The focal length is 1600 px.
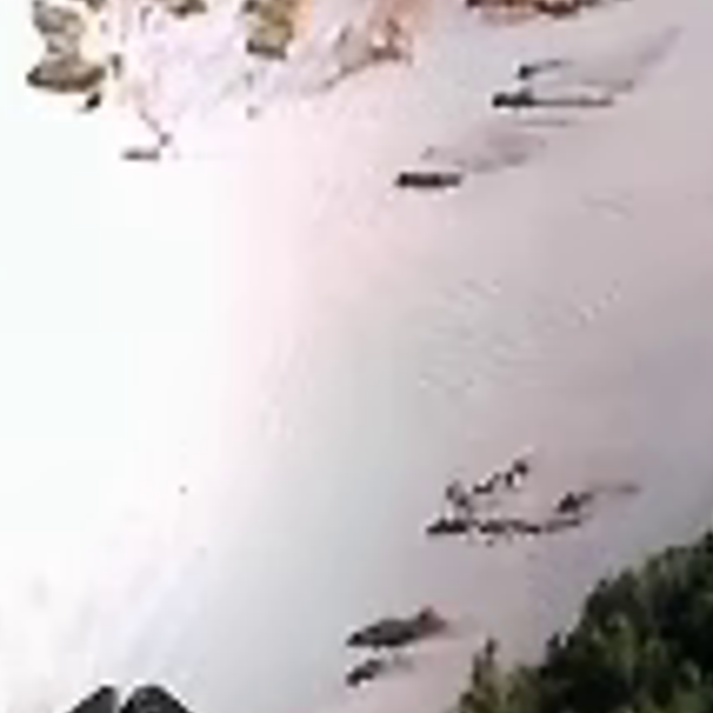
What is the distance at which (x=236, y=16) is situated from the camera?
28.2 cm

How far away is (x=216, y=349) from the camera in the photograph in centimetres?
27.7

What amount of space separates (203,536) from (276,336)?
0.037 meters

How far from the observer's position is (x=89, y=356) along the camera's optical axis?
270mm

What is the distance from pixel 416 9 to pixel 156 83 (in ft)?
0.167

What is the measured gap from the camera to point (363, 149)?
0.950 feet

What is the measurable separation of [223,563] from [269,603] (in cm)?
1.1

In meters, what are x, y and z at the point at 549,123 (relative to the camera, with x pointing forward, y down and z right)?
(0.302, -0.043, 0.036)

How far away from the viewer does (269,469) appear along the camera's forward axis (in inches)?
10.97

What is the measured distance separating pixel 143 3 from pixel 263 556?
97 mm

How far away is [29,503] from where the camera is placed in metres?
0.265

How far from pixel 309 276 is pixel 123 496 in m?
0.051

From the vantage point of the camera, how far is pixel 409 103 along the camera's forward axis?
293 millimetres

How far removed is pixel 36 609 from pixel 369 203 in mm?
92

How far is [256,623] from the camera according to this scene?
0.912 ft

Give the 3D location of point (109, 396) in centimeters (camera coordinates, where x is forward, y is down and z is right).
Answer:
(27.1, 0.7, -4.2)

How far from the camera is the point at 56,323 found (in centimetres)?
26.8

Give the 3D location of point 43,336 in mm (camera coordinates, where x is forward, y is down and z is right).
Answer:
(267, -3, -52)
